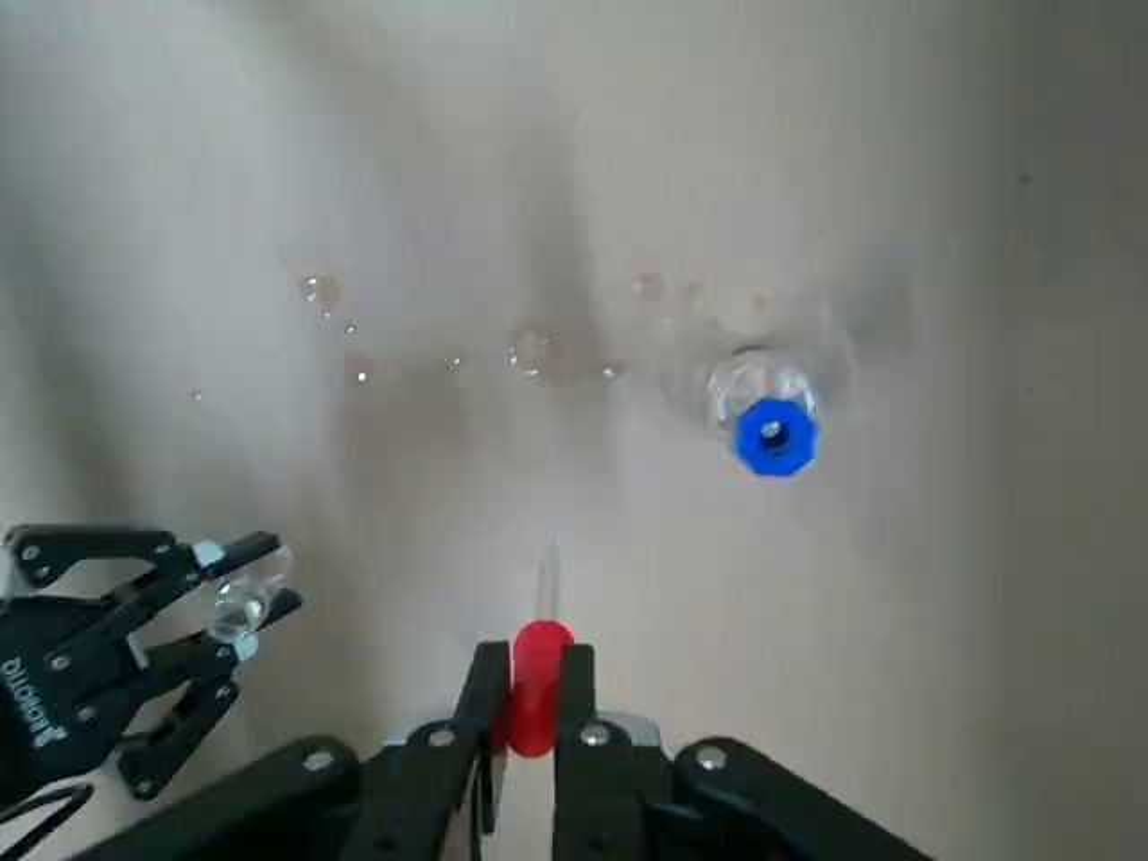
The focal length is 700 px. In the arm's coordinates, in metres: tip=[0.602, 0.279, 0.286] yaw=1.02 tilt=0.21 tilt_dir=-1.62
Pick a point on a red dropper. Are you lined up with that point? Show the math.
Red dropper: pixel (537, 668)
Spot straight below the gripper: (648, 424)
Offset right in the picture ≈ 0.001 m
Offset up in the picture ≈ 0.006 m, after correcting for the viewing angle (in raw pixels, the point is below the landing spot)
Picture right, in the arm's axes = (cos(yaw), sin(yaw)) = (cos(1.02), sin(1.02)) = (0.523, 0.852)
Picture up, in the arm's axes = (-sin(yaw), cos(yaw)) = (-0.852, 0.523)
Move = offset right · picture right + offset up · picture up = 0.001 · (0.523, 0.852) + 0.006 · (-0.852, 0.523) = (-0.005, 0.004) m
Goal = tip + move = (0.602, 0.279) + (-0.005, 0.004) = (0.597, 0.283) m
Length of the move = √((-0.005)² + 0.004²) = 0.006 m
Lined up (within 0.02 m)? 0.006 < 0.02, so yes
